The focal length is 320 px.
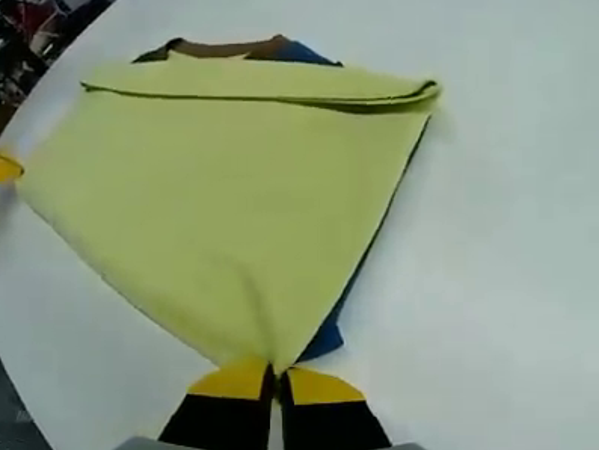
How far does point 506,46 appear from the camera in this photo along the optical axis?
6.73 inches

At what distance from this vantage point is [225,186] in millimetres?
160

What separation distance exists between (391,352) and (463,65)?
0.586ft

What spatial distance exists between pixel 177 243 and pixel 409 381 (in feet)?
0.41

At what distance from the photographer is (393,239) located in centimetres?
14.0

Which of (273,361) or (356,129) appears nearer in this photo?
(273,361)

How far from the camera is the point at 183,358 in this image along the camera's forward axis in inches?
5.50

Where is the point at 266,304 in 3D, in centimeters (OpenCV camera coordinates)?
(-1.3, 3.3, 12.9)

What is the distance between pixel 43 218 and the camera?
0.709 feet

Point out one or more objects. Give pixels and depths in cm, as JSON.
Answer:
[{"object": "blue template", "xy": [325, 335], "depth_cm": 12.5}]

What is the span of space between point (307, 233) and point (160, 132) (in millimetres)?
131

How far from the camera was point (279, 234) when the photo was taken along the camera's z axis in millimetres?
141

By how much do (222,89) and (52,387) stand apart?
9.46 inches

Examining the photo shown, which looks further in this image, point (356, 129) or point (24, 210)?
point (24, 210)

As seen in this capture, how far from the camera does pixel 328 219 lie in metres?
0.14

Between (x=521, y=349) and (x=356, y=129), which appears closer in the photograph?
(x=521, y=349)

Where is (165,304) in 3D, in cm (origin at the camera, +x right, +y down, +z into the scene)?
(-6.5, 3.9, 14.2)

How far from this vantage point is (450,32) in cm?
18.7
